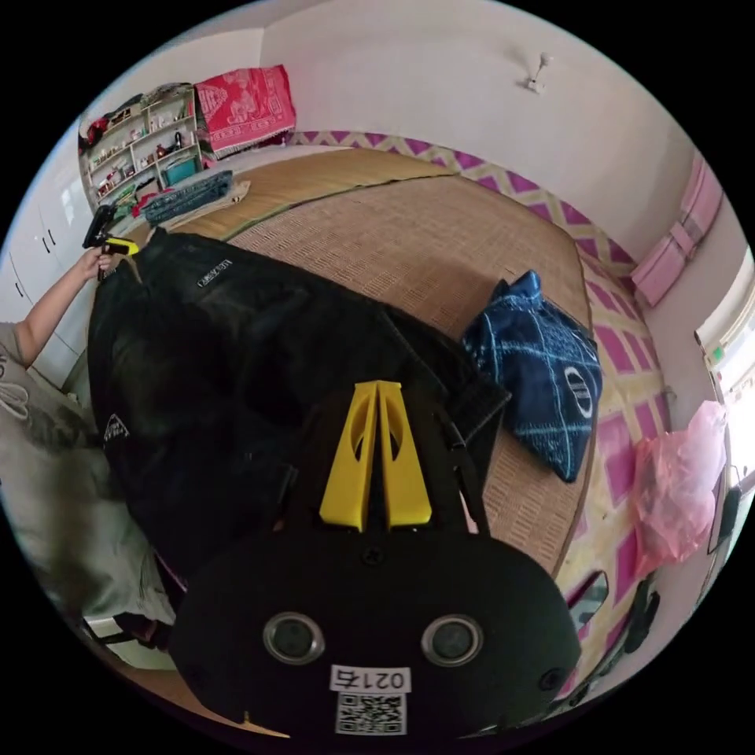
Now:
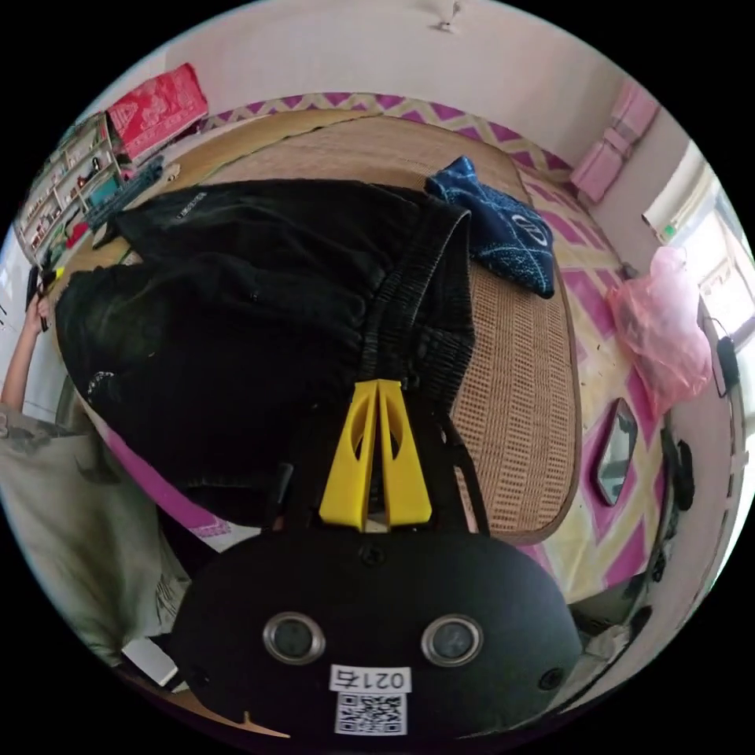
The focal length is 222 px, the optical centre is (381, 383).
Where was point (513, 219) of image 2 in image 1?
[566, 375]
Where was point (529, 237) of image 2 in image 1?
[574, 407]
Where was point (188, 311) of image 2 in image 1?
[205, 432]
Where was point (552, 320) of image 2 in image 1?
[563, 501]
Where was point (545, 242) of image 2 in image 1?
[590, 411]
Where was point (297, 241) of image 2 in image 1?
[321, 390]
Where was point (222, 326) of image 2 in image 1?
[235, 469]
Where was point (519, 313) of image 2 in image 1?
[530, 495]
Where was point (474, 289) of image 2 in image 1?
[493, 467]
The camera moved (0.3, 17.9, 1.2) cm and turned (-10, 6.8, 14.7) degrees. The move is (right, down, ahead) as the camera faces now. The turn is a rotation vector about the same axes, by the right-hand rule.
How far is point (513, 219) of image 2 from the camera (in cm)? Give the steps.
Match in image 1: (566, 375)
Lens distortion: too large to triangulate
Depth by eye ≈ 32.2 cm
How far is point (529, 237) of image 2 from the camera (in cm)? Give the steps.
Match in image 1: (574, 407)
Lens distortion: too large to triangulate
Depth by eye ≈ 30.3 cm
